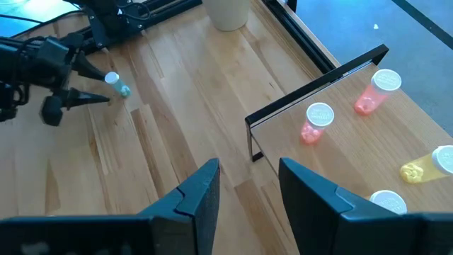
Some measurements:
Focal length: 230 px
If pixel rows were numbered from the bottom of the photo upward, which of the pink bottle near (386,80) or the white cap near (386,198) would sit on a higher-numbered row?
Answer:
the pink bottle
Calling sorted(objects, key=lambda o: o.y) on pixel coordinates with y pointing down, which is last, the pink bottle near (386,80) or the white cap near (386,198)?
Answer:
the white cap
